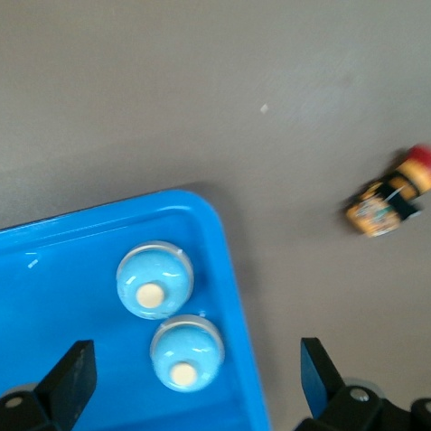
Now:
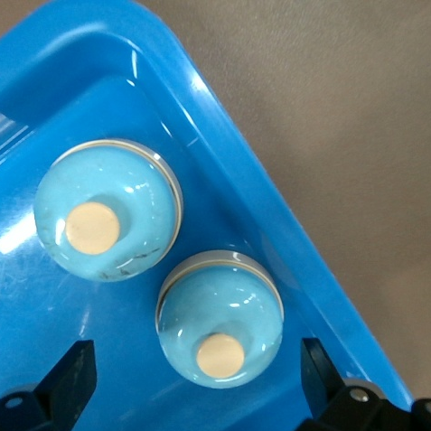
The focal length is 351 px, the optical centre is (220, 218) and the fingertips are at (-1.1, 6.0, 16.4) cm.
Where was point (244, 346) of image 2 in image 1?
[196, 373]
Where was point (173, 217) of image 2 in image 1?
[185, 297]
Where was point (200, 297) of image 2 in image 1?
[181, 341]
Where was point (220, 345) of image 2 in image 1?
[184, 369]
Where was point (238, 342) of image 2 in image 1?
[194, 370]
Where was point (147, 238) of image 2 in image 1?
[171, 305]
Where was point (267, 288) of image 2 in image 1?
[217, 346]
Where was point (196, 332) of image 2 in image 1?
[174, 358]
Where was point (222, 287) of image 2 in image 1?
[194, 339]
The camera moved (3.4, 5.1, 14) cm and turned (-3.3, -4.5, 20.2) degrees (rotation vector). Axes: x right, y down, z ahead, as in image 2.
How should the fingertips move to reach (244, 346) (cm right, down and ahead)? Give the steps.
In image 1: (196, 373)
Lens distortion: small
Without the rotation = (196, 373) rotated by (3.3, 4.5, -20.2) degrees = (274, 344)
Shift in x = 274 - 244 = 30 px
Pixels from centre = 274 - 220 = 54 px
Depth = (focal length * move right - pixels from centre * move ahead) / shift = (351 * 3.4 - 54 * 14) / 30 = (1193.4 - 756) / 30 = 437.4 / 30 = 14.6 cm
Right of the camera = (x - centre x) * depth / focal length = (244 - 220) * 14.6 / 351 = 1.0 cm
Down from the camera = (y - centre y) * depth / focal length = (346 - 218) * 14.6 / 351 = 5.3 cm
From the fingertips = (right, down, depth) - fingertips = (1.0, 5.3, 14.6) - (-1.1, 6.0, 16.4) = (2.1, -0.7, -1.8) cm
Is that point where the fingertips would close? maybe
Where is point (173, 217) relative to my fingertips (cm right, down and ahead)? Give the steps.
In image 1: (185, 297)
Lens distortion: small
Without the rotation = (185, 297) rotated by (3.3, 4.5, -20.2) degrees = (238, 279)
Shift in x = 238 - 173 = 65 px
Pixels from centre = 238 - 220 = 18 px
Depth = (focal length * move right - pixels from centre * move ahead) / shift = (351 * 3.4 - 18 * 14) / 65 = (1193.4 - 252) / 65 = 941.4 / 65 = 14.5 cm
Right of the camera = (x - centre x) * depth / focal length = (173 - 220) * 14.5 / 351 = -1.9 cm
Down from the camera = (y - centre y) * depth / focal length = (217 - 218) * 14.5 / 351 = 0.0 cm
From the fingertips = (right, down, depth) - fingertips = (-1.9, 0.0, 14.5) - (-1.1, 6.0, 16.4) = (-0.8, -6.0, -1.9) cm
Is that point where the fingertips would close? no
